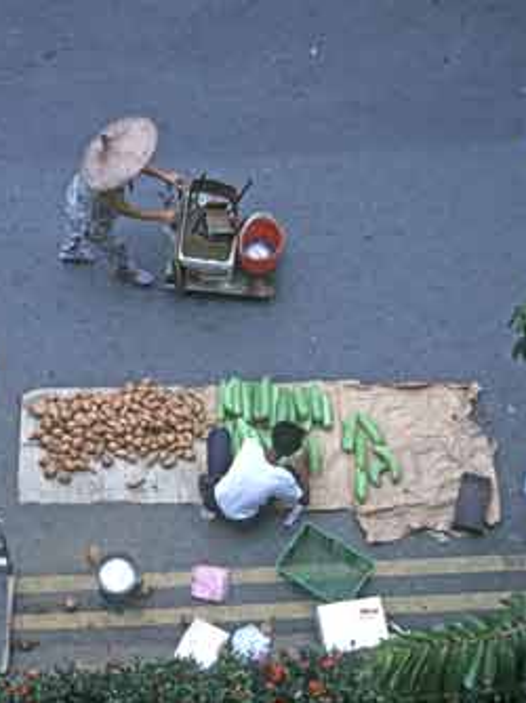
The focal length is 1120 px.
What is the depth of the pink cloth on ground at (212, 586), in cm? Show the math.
Edges: (190, 583), (229, 583)
Real size ~ 25.9 cm
Size in pixels = 229 - 190 = 39 px
Depth = focal length * real size / size in pixels = 1120 * 25.9 / 39 = 743.8 cm
